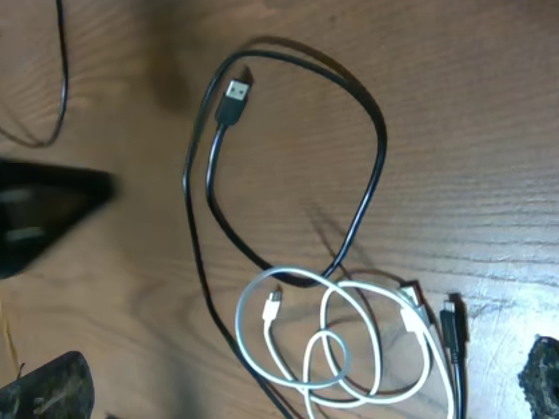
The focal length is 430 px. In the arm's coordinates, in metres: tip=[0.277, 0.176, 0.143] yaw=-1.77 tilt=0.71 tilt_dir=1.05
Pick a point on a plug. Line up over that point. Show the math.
Plug: at (235, 99)
Spot straight below the gripper: (497, 247)
Gap right in the image ~ -0.170 m
Gap up in the image ~ 0.076 m
Image right, in the arm's axes = (cos(yaw), sin(yaw)) = (cos(-1.77), sin(-1.77)) = (-0.198, -0.980)
Image up, in the arm's axes = (-sin(yaw), cos(yaw)) = (0.980, -0.198)
Move = gap right * image right + gap up * image up = -0.170 * (-0.198, -0.980) + 0.076 * (0.980, -0.198) = (0.108, 0.152) m
Goal = tip + move = (0.277, 0.176) + (0.108, 0.152) = (0.385, 0.328) m
Distance to move = sqrt(0.108**2 + 0.152**2) = 0.186 m
Lined up before moving (within 0.02 m)? 0.186 >= 0.02, so no
